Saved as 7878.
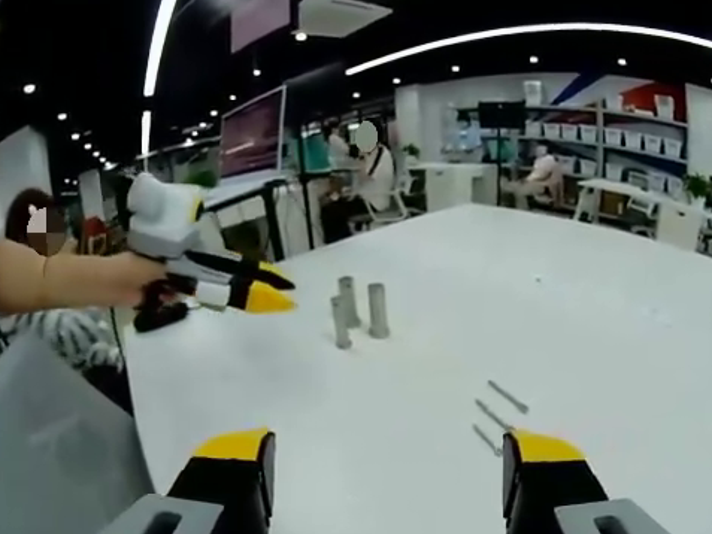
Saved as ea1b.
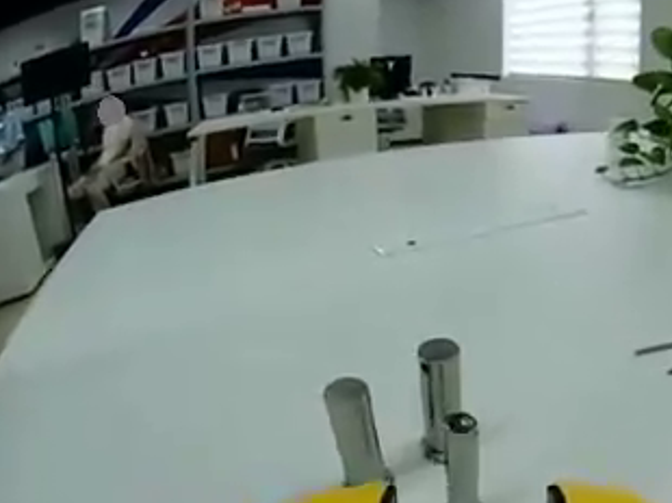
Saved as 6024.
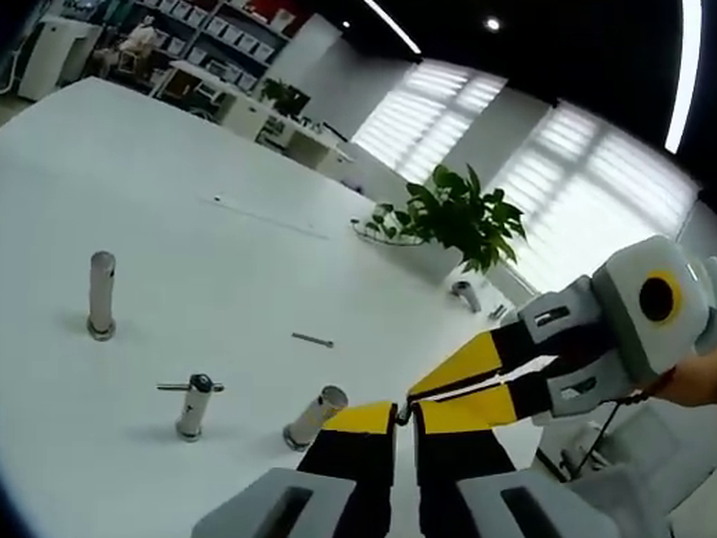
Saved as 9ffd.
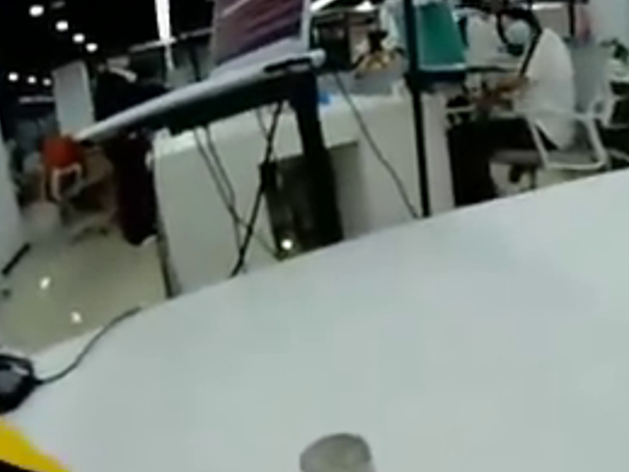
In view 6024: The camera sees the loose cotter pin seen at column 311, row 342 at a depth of 32 centimetres.
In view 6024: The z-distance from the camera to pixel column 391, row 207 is 91 centimetres.
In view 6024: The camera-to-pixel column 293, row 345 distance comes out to 29 centimetres.
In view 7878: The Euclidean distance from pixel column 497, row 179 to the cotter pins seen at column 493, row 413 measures 400 centimetres.
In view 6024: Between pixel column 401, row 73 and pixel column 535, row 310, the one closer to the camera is pixel column 535, row 310.
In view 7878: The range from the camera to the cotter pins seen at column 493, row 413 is 23 centimetres.
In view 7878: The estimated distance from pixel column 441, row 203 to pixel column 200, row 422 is 365 centimetres.
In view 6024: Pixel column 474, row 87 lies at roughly 297 centimetres from the camera.
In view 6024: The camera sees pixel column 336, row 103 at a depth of 482 centimetres.
